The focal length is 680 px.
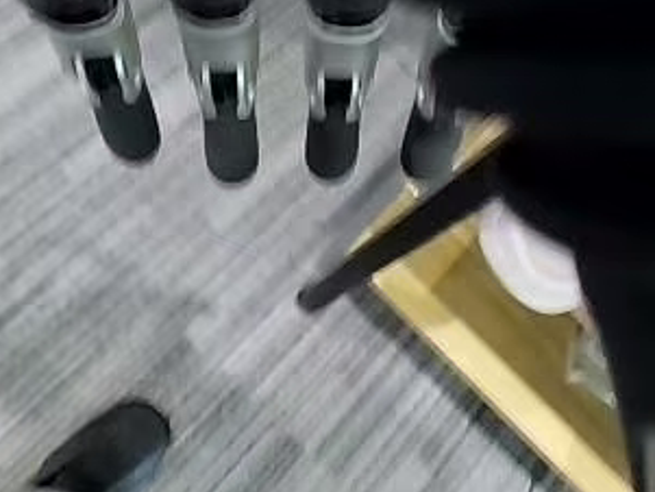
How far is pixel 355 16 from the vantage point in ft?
0.477

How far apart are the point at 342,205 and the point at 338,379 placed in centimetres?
17.7

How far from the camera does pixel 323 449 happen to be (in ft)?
1.977

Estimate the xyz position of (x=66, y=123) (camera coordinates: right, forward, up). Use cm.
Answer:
(-23.9, 61.8, 11.2)

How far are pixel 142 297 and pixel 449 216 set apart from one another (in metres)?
0.322

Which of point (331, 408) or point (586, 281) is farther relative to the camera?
point (331, 408)

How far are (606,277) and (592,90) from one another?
19 millimetres

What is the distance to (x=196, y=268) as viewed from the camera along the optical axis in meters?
0.615

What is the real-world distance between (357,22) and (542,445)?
0.488 meters

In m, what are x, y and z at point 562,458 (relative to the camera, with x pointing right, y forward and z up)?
(0.191, 0.563, -0.175)

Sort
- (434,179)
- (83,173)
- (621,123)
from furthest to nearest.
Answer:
(83,173), (434,179), (621,123)

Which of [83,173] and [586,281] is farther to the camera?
[83,173]

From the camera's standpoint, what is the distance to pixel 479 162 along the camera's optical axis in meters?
0.347

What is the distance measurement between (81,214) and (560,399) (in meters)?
0.439

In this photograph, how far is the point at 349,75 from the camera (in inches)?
6.56

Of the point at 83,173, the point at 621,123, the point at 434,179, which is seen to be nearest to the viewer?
the point at 621,123

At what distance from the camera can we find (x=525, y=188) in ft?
0.241

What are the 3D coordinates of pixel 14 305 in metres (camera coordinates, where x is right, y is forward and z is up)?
(-0.262, 0.548, -0.050)

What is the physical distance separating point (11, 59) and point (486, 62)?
0.650m

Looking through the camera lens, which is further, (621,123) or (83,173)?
(83,173)

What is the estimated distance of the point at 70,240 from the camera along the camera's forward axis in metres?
0.583

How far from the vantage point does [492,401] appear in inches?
21.50

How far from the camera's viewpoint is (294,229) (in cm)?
66.4
